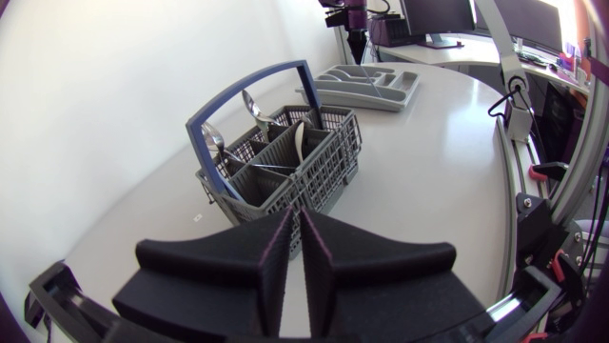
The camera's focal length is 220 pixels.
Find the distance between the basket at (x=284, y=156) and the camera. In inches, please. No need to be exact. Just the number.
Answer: 12
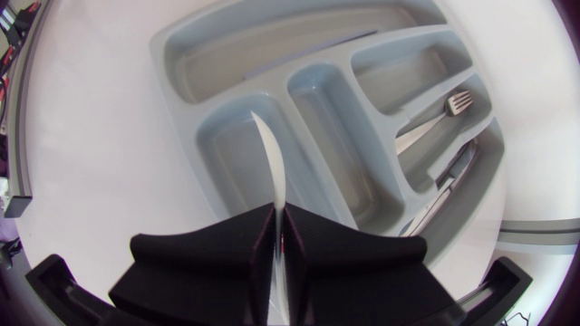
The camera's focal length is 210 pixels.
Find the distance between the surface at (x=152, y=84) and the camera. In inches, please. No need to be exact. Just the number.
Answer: 6
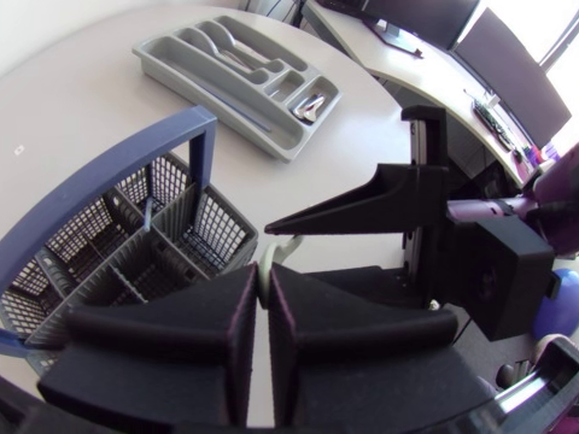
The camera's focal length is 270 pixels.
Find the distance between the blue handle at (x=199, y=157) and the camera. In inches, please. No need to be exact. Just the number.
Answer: 8
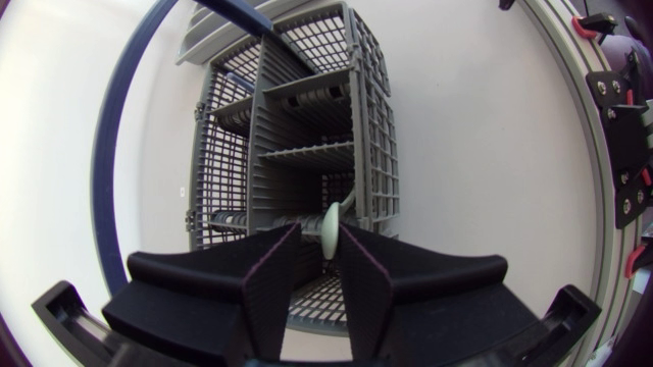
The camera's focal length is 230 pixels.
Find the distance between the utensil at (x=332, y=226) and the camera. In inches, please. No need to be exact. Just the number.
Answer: 4
